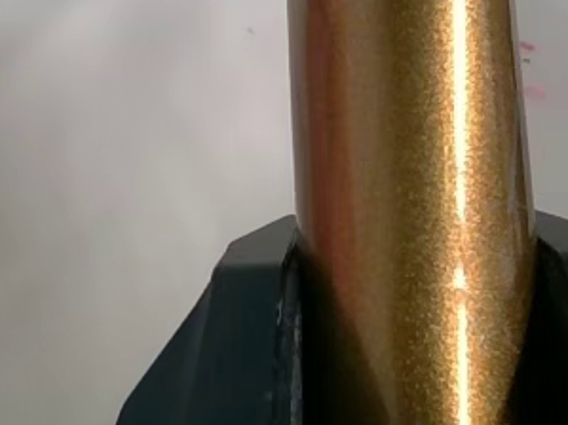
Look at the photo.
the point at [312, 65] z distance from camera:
0.08 m
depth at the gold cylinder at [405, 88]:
0.07 m
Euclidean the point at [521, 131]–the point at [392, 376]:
0.03 m
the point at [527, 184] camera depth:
0.08 m
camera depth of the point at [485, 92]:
0.07 m
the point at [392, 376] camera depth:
0.07 m
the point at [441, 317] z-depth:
0.07 m
